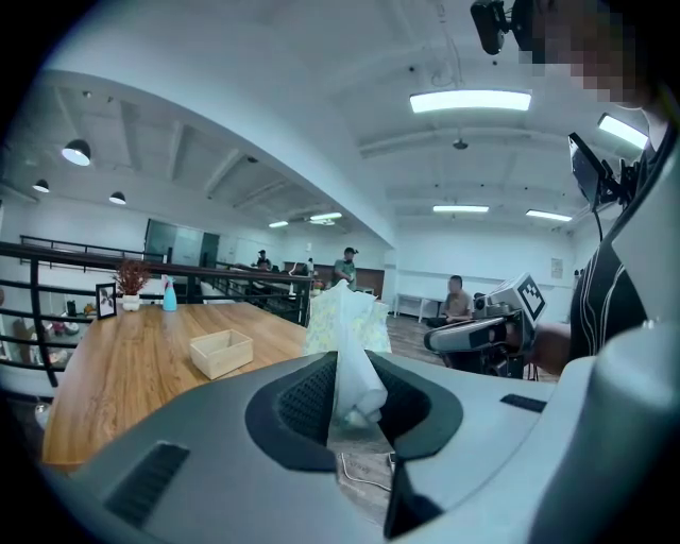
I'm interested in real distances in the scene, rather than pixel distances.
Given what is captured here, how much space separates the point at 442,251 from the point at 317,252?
4.786m

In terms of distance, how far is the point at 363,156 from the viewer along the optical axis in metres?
2.774

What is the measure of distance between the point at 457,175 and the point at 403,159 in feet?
4.249

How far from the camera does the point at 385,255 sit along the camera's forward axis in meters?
5.275

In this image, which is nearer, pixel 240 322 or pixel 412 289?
pixel 240 322

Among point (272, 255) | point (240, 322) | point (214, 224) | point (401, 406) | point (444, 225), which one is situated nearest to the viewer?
point (401, 406)

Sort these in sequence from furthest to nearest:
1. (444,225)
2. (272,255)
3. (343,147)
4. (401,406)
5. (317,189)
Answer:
1. (272,255)
2. (444,225)
3. (343,147)
4. (317,189)
5. (401,406)

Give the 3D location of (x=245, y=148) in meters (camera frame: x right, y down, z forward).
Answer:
(-0.978, -1.227, 1.190)

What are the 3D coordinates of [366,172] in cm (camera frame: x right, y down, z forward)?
(42.6, -216.4, 311.5)

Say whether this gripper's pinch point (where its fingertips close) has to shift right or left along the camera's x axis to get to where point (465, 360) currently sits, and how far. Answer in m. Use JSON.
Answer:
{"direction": "right", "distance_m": 0.166}

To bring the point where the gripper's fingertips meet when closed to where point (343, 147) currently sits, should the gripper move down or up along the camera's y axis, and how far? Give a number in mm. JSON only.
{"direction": "up", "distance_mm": 2253}

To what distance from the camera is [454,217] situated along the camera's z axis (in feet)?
12.913

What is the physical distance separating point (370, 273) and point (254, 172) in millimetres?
4923

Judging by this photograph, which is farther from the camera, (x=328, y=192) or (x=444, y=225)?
(x=444, y=225)

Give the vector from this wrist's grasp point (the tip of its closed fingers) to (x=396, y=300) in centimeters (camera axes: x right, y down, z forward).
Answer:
(160.9, 80.2, 486.9)

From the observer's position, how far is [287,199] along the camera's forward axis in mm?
5107

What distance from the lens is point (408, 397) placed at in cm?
6.6

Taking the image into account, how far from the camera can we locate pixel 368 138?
2483 millimetres

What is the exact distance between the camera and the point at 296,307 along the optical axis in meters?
2.123

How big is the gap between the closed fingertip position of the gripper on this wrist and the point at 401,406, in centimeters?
4.9

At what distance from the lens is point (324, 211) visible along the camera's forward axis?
579.2 centimetres

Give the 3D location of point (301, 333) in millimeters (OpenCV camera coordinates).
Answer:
(-240, 320, 816)

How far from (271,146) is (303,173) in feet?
1.628

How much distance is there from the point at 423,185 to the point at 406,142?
4.739 feet

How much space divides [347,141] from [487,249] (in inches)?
178.28

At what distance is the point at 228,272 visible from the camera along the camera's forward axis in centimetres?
124.2

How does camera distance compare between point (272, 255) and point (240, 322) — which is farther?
point (272, 255)
